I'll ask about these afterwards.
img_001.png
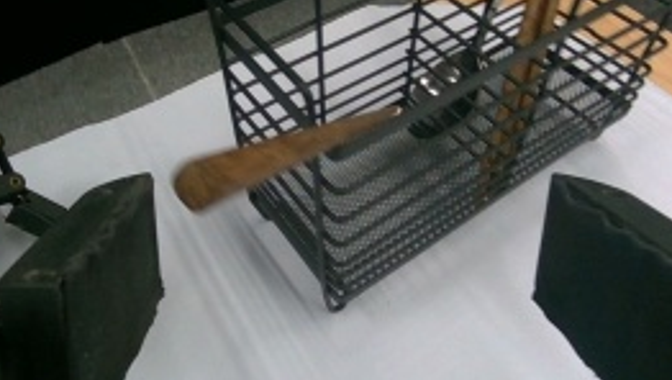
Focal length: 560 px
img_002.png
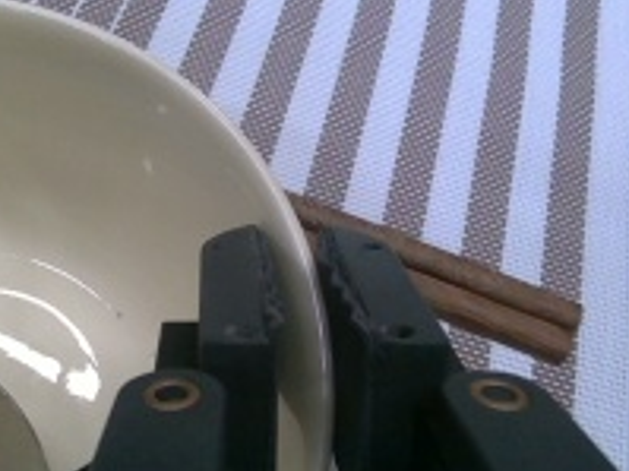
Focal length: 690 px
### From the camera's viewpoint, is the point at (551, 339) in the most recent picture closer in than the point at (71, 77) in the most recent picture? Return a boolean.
False

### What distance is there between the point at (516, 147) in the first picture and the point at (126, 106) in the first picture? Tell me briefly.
Close to 107.9 cm.

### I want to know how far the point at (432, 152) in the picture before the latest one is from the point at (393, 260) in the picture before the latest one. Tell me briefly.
~8.7 cm

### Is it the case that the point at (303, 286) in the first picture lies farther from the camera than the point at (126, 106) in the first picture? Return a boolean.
False

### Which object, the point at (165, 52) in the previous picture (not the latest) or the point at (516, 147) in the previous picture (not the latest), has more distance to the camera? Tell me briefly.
The point at (165, 52) in the previous picture (not the latest) is further away.

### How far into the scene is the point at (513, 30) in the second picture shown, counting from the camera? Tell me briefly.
Approximately 23.4 cm.

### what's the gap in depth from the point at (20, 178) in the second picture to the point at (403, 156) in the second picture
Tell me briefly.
I'd say 7.2 cm.

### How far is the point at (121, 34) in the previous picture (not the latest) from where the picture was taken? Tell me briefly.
Estimated at 116.8 cm.

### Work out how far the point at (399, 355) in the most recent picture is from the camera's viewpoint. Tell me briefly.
I'd estimate 7.5 cm.

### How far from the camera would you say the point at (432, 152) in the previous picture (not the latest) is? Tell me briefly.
I'd estimate 32.8 cm.

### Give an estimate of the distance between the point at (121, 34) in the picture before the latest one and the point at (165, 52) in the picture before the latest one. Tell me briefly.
Best guess: 13.9 cm.

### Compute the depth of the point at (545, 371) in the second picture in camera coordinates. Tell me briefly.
18.3 cm, roughly.

